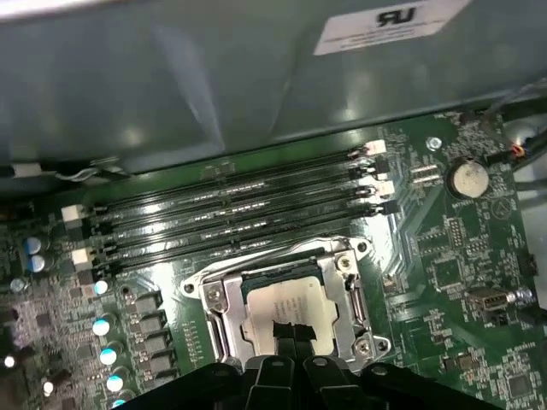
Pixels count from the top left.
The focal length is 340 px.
**Question:** For this image, determine the depth of the socket at (286, 299).
**Answer:** 17.5 cm

**Question:** In this picture, how far from the camera is the surface at (361, 385)?
**Answer:** 10.4 cm

**Question:** Is the surface at (243, 236) less than 9.7 cm from the camera?
**Answer:** nope

**Question:** The surface at (164, 307) is it farther from camera than the surface at (258, 111)?
**Answer:** yep

**Question:** Estimate the camera's range to the surface at (141, 345).
**Answer:** 17.6 cm

**Question:** How far from the camera would you say the surface at (532, 269) is?
**Answer:** 19.0 cm

**Question:** Find out if the surface at (438, 344) is farther than 46 cm from the camera
**Answer:** nope

**Question:** If I drew a straight line from the surface at (438, 344) to the socket at (286, 299), how long would it be?
**Answer:** 9.3 cm

